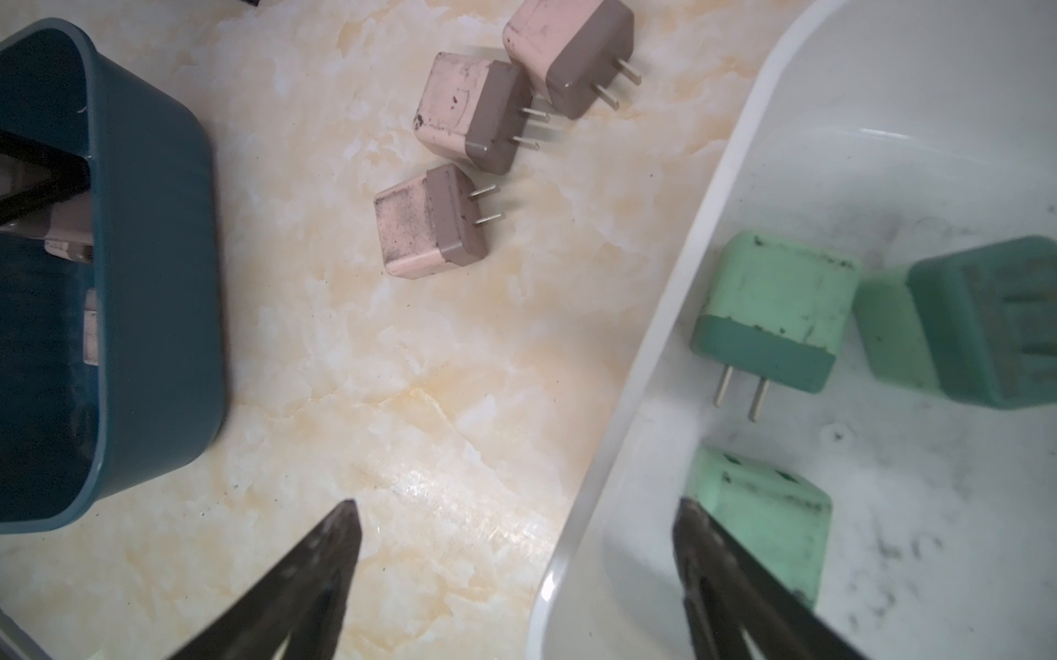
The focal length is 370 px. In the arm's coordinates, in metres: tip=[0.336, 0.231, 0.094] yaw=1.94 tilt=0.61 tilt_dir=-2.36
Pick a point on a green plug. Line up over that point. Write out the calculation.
Green plug: at (776, 312)
Going straight down, the gripper lands at: (569, 455)
Gap right in the picture ≈ 0.077 m
Gap up in the picture ≈ 0.057 m
Picture right, in the arm's axes = (cos(yaw), sin(yaw)) = (cos(1.94), sin(1.94)) = (-0.361, 0.933)
Picture up, in the arm's axes = (-sin(yaw), cos(yaw)) = (-0.933, -0.361)
Move = gap right * picture right + gap up * picture up = 0.077 * (-0.361, 0.933) + 0.057 * (-0.933, -0.361) = (-0.081, 0.051) m
Target = tip + move = (0.336, 0.231) + (-0.081, 0.051) = (0.255, 0.282) m
Distance to move = sqrt((-0.081)^2 + 0.051^2) = 0.096 m
Lined up before moving (within 0.02 m)? 0.096 >= 0.02, so no
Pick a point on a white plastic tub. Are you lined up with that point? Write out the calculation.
White plastic tub: at (889, 157)
Going straight down, the gripper lands at: (569, 455)
Gap right in the picture ≈ 0.128 m
Gap up in the picture ≈ 0.117 m
Picture right, in the arm's axes = (cos(yaw), sin(yaw)) = (cos(1.94), sin(1.94)) = (-0.361, 0.933)
Picture up, in the arm's axes = (-sin(yaw), cos(yaw)) = (-0.933, -0.361)
Move = gap right * picture right + gap up * picture up = 0.128 * (-0.361, 0.933) + 0.117 * (-0.933, -0.361) = (-0.155, 0.077) m
Target = tip + move = (0.336, 0.231) + (-0.155, 0.077) = (0.181, 0.308) m
Distance to move = sqrt((-0.155)^2 + 0.077^2) = 0.173 m
Lined up (within 0.02 m)? 0.173 >= 0.02, so no
